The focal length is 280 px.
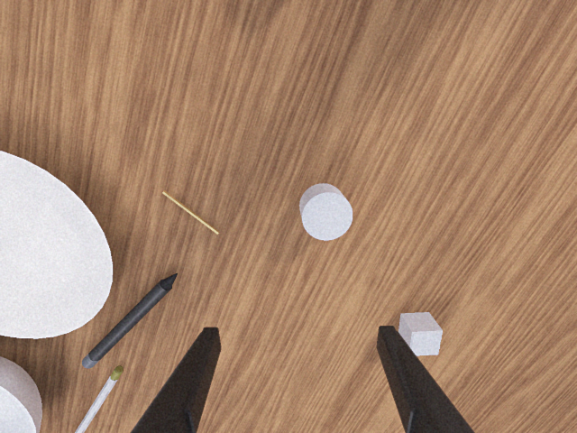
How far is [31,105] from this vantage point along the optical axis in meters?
0.21

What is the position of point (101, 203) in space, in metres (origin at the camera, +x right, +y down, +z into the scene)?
(-0.154, -0.011, 0.233)

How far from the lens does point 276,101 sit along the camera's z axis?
0.21m

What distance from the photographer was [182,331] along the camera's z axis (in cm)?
27.9

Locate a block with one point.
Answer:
[420,333]

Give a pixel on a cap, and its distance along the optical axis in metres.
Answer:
[325,212], 0.210 metres

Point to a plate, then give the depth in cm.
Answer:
(47, 254), 24.2 cm

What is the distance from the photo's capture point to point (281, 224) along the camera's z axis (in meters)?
0.24

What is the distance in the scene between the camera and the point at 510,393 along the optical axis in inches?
12.68

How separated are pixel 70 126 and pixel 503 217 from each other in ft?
1.18

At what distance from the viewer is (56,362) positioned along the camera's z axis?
0.29 m

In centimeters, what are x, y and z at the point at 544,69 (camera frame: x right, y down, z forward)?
(18.8, -10.8, 20.9)

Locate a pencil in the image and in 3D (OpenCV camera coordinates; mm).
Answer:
[100, 399], at (-195, 190, 295)

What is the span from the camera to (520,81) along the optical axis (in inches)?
8.32

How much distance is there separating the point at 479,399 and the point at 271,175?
1.138 ft

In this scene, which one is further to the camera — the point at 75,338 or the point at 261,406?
the point at 261,406

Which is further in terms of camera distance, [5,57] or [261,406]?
[261,406]

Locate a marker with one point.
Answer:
(129,321)

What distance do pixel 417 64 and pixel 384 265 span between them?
0.541ft

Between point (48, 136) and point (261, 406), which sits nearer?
point (48, 136)

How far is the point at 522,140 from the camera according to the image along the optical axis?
22.6 centimetres

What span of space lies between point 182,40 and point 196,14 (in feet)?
0.06
